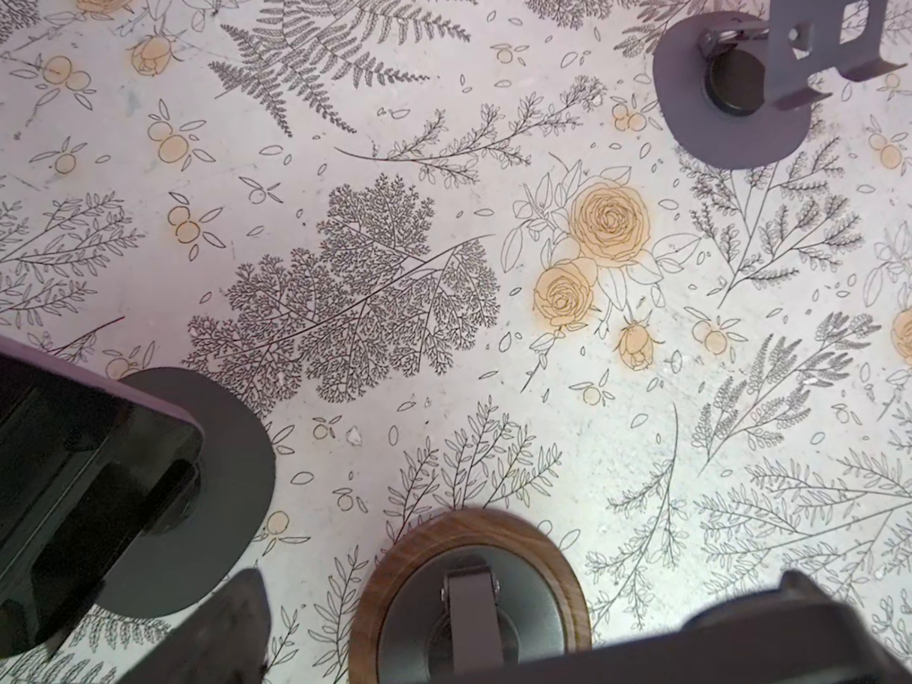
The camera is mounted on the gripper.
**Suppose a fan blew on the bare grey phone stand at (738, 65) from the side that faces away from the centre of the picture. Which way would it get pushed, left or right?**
left

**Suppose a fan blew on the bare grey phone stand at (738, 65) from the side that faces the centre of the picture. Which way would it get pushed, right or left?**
right

